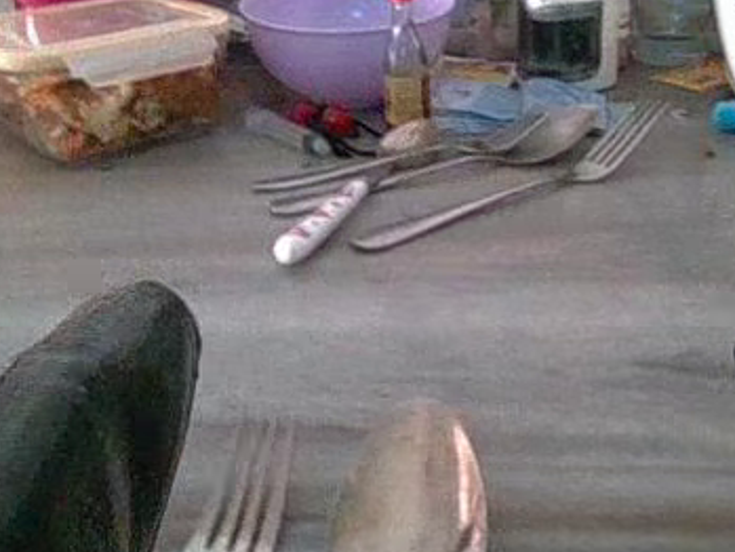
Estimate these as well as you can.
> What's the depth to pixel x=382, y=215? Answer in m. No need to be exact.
0.40m, roughly.
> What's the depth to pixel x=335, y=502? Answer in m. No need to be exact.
0.23m, roughly.
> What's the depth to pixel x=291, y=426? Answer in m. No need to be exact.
0.26m, roughly.
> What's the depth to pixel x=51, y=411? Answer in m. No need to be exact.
0.07m, roughly.
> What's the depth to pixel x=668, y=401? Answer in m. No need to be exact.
0.26m, roughly.
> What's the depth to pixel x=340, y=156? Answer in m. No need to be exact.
0.47m, roughly.
